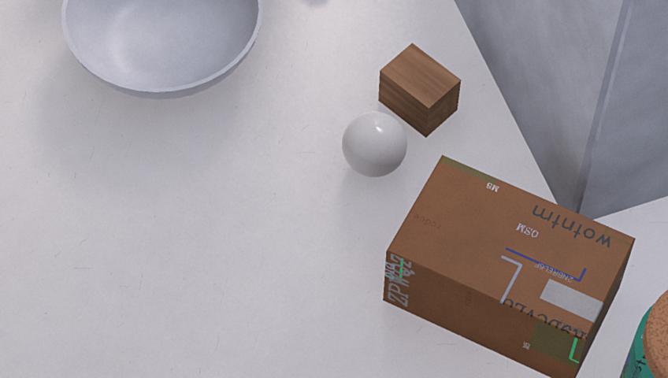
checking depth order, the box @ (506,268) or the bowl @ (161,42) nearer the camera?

the box

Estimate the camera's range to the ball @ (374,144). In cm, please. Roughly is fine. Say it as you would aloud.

one hundred three centimetres

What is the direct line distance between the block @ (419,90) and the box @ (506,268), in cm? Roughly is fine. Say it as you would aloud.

sixteen centimetres

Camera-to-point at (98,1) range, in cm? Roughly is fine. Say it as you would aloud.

one hundred twelve centimetres

